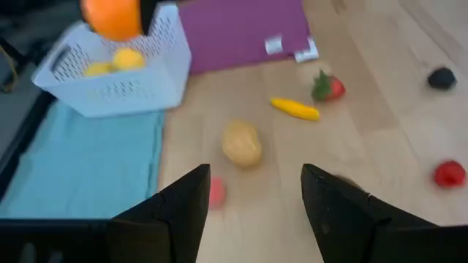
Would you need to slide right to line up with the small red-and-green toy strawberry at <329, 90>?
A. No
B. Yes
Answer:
B
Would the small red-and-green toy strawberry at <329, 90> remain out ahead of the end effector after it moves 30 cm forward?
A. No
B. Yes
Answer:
A
